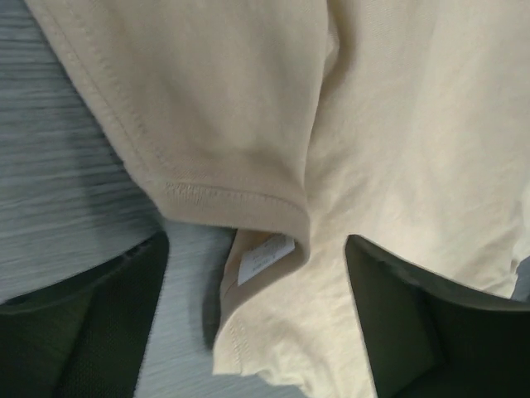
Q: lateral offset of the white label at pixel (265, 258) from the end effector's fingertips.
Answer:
right: 0.3 cm
